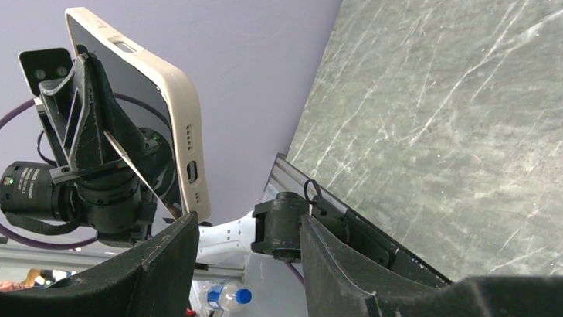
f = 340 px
the beige case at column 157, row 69 left/right of gripper - left
the phone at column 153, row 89 lateral side vs the fingertips - left
axial distance tip to the beige case - 0.027 m
